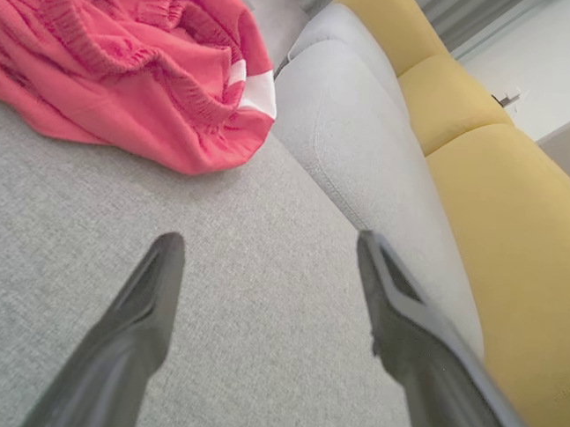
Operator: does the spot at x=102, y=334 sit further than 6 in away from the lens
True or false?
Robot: false
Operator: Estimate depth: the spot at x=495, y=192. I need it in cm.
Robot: 126.2
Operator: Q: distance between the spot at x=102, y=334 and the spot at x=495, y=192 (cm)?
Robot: 135.4
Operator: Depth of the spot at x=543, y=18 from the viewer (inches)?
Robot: 110.0
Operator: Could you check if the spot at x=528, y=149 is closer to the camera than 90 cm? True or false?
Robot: false
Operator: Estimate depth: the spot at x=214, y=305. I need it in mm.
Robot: 224
